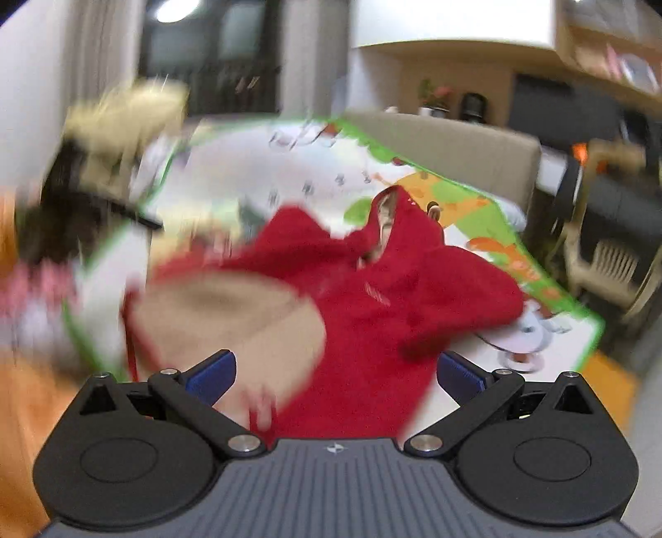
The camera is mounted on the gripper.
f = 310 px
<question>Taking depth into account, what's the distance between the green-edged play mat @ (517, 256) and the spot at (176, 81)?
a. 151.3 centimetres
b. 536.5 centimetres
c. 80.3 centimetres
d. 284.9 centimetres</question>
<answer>d. 284.9 centimetres</answer>
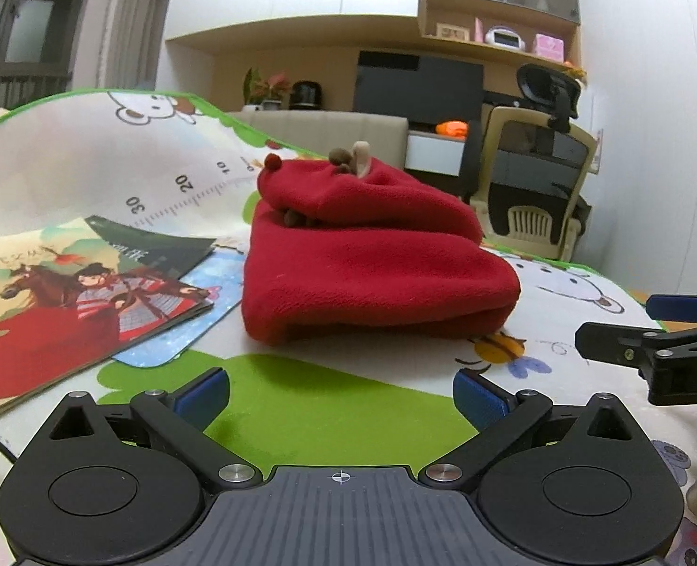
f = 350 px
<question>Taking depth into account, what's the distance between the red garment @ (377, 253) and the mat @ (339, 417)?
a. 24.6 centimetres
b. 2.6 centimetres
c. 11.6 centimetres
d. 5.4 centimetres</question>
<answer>c. 11.6 centimetres</answer>
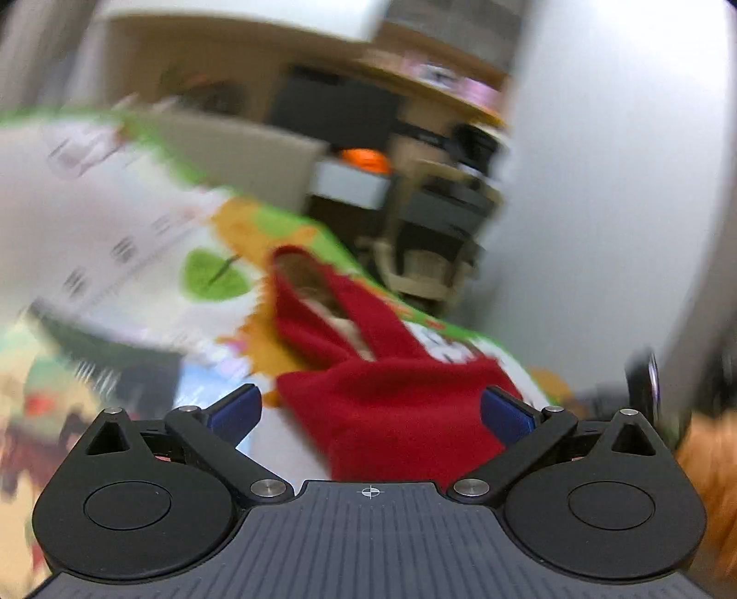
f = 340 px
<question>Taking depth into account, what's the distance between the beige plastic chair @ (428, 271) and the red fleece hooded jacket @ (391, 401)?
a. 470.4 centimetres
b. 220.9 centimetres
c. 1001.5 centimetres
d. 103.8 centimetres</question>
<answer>d. 103.8 centimetres</answer>
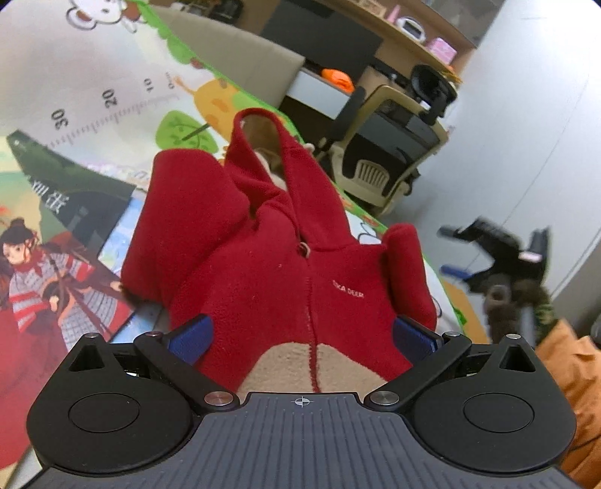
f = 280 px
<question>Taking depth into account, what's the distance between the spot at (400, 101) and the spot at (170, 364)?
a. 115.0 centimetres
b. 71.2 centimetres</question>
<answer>a. 115.0 centimetres</answer>
